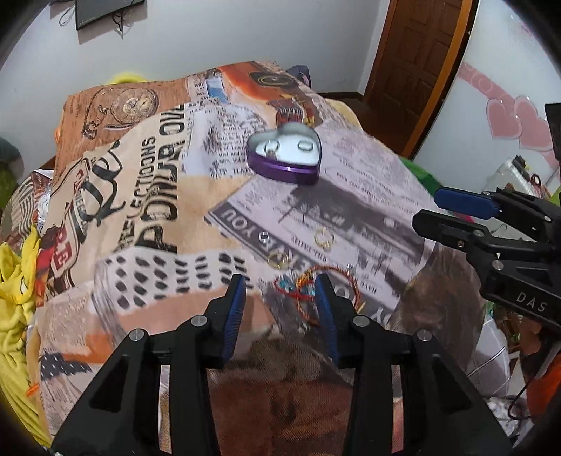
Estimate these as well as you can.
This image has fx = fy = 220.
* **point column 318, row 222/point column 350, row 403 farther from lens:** Point column 318, row 222
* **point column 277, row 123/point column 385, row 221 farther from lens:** Point column 277, row 123
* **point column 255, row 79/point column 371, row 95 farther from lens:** Point column 371, row 95
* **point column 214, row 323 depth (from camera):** 78 millimeters
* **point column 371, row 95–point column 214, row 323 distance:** 2300 millimeters
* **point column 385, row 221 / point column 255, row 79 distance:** 587 millimeters
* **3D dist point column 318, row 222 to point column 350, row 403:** 174 millimeters
